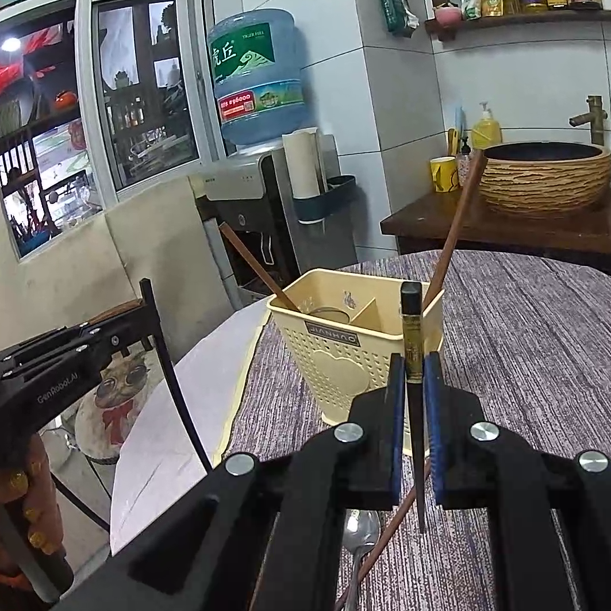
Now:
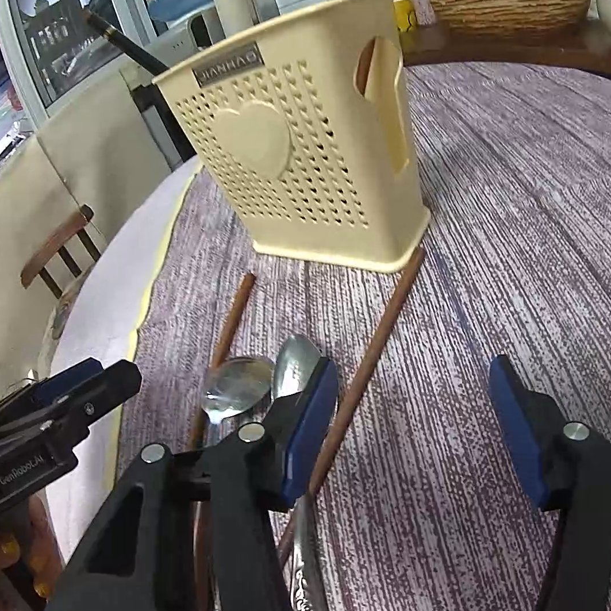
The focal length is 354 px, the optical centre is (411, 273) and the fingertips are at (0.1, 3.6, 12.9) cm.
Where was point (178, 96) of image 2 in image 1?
[288, 326]
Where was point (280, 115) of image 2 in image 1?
[365, 371]
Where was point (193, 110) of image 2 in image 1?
[299, 339]
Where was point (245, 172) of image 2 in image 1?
[330, 383]
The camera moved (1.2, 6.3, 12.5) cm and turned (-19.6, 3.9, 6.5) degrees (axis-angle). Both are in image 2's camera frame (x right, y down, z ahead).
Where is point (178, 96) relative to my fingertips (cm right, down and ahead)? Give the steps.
Match in image 1: (288, 326)
Lens distortion: too large to triangulate
Depth ≈ 15.1 cm
Right of the camera ≈ -13.3 cm
Down from the camera ≈ -10.1 cm
Offset = (right, down, depth) - fingertips = (-13.3, -10.1, 15.1) - (0.1, 3.6, 12.9) = (-13.4, -13.7, 2.2) cm
Between the fingers? no
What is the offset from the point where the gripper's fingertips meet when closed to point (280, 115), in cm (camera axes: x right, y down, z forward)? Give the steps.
Match in image 1: (365, 371)
Lens distortion: too large to triangulate
Depth ≈ 14.5 cm
Right of the camera ≈ -6.1 cm
Down from the camera ≈ -7.3 cm
Offset = (right, down, depth) - fingertips = (-6.1, -7.3, 14.5) - (0.1, 3.6, 12.9) = (-6.2, -10.9, 1.6) cm
Between the fingers? no
